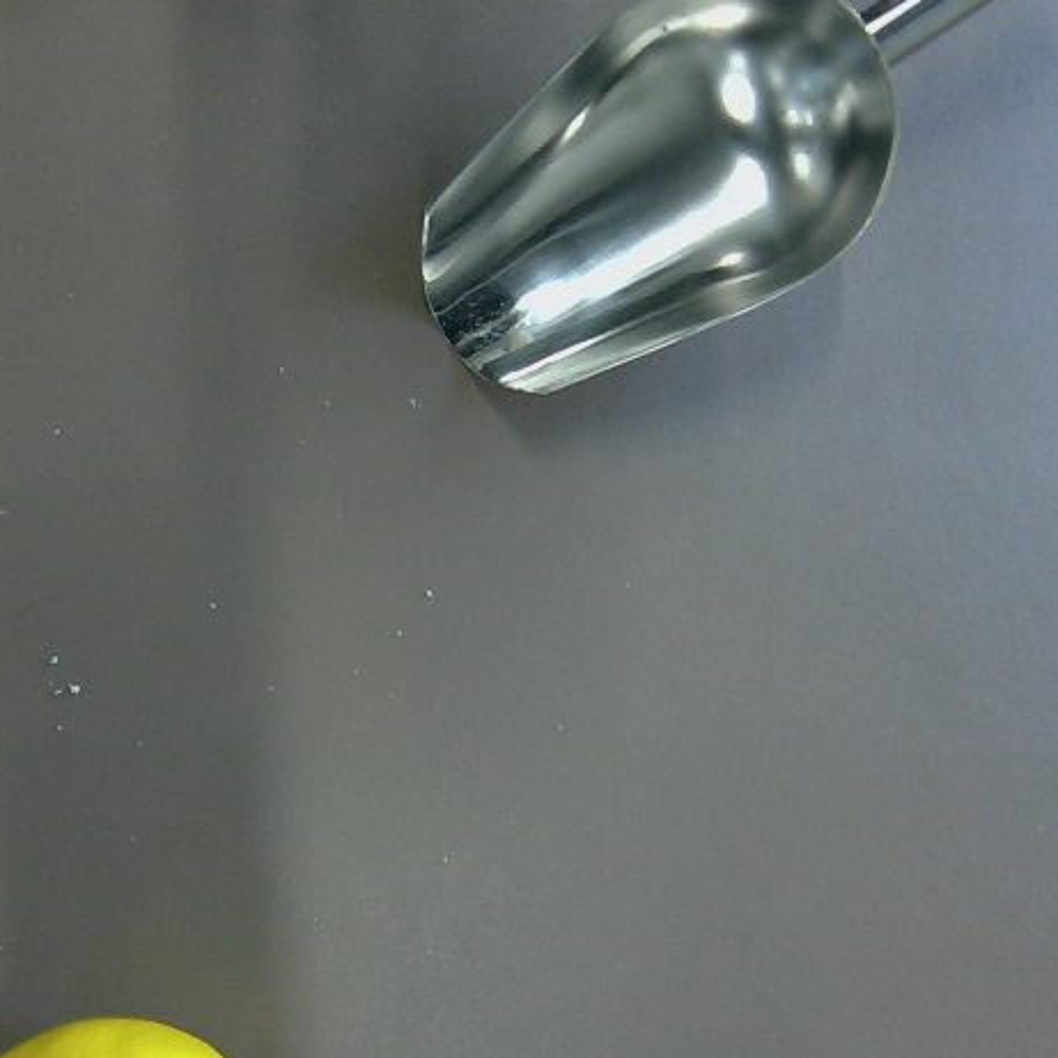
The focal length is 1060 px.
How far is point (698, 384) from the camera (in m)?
0.35
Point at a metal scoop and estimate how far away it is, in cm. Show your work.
Location: (675, 189)
Endpoints: (604, 28), (824, 265)
Span in the image = sqrt((824 - 604)**2 + (265 - 28)**2) = 323 px
Real span ~ 9.8 cm
Depth = focal length * real span / span in the image = 1060 * 9.8 / 323 = 32.2 cm
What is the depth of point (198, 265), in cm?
34.7
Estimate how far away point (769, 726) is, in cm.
35.3
